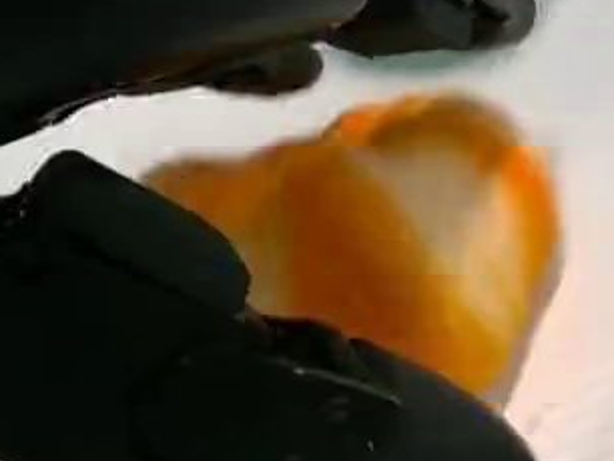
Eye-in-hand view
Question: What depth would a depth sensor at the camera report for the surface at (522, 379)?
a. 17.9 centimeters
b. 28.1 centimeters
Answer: a

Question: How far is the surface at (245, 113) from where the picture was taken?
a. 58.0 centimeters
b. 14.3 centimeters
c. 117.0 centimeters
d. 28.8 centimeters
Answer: d

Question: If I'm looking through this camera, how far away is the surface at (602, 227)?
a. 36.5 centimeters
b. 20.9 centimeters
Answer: b

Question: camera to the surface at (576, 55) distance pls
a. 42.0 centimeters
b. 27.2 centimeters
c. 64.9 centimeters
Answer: b

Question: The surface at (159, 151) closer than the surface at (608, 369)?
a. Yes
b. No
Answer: b

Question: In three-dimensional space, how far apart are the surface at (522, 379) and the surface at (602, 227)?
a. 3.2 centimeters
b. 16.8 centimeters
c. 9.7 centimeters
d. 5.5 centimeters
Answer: d

